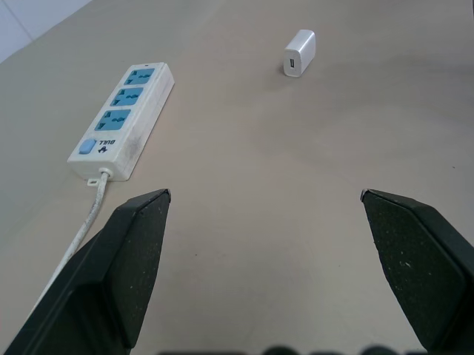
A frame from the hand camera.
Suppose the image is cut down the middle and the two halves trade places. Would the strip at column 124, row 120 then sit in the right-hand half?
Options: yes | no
yes
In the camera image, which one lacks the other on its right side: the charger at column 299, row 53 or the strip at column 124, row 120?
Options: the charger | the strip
the charger
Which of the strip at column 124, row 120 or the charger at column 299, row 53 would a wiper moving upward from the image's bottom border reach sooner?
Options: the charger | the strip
the strip
